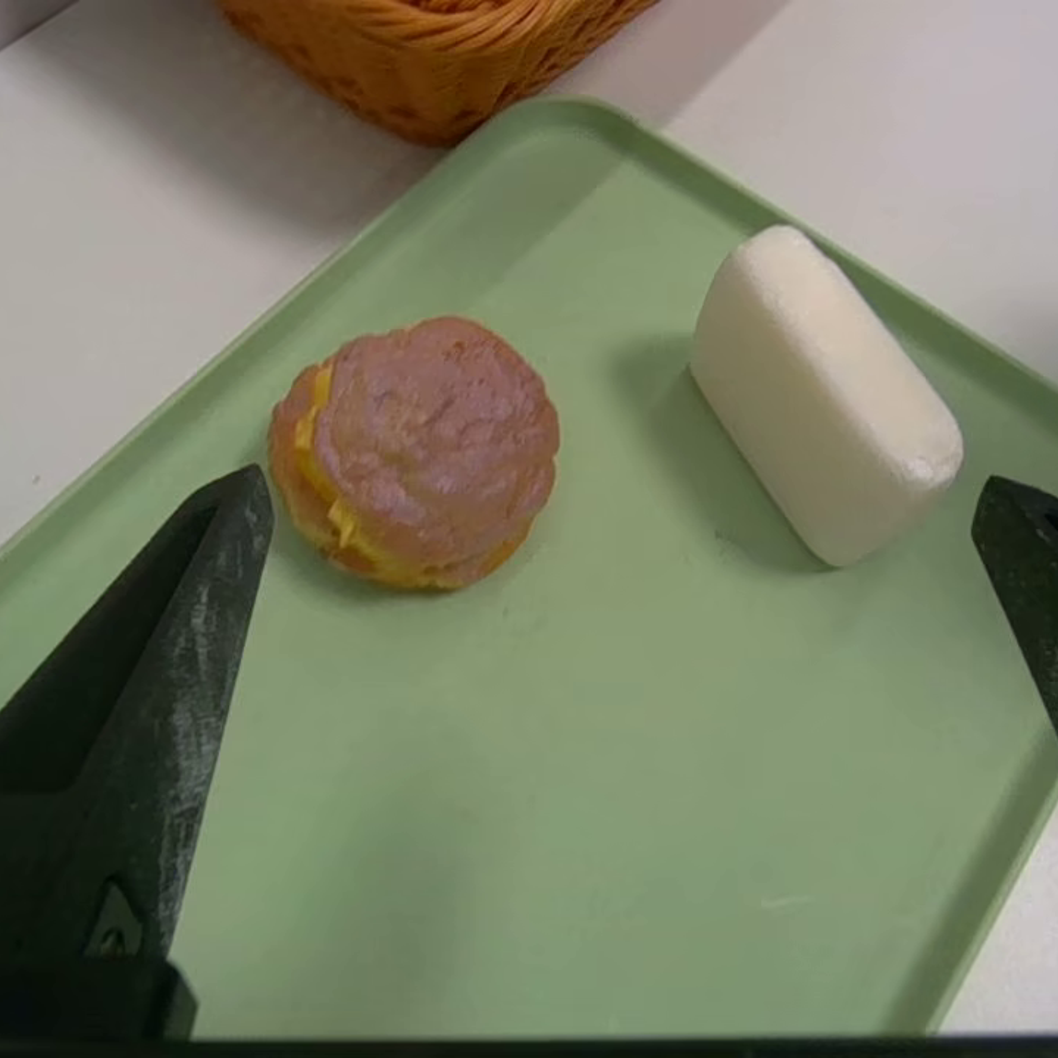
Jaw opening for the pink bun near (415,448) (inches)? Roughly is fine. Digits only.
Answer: 3
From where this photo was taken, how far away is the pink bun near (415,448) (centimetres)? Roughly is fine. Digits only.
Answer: 23
